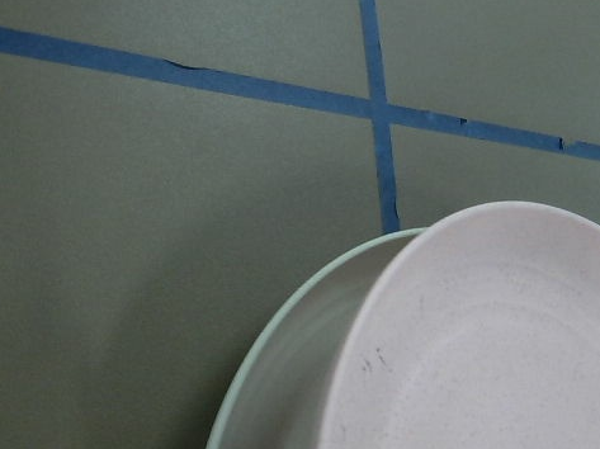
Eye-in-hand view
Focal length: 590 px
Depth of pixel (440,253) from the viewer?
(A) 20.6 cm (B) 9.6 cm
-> A
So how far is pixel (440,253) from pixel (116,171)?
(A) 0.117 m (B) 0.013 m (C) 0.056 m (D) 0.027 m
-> A
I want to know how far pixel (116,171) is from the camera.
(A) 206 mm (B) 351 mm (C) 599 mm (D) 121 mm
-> A
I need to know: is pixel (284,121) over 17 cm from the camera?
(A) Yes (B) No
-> A
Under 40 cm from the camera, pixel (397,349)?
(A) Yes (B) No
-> A
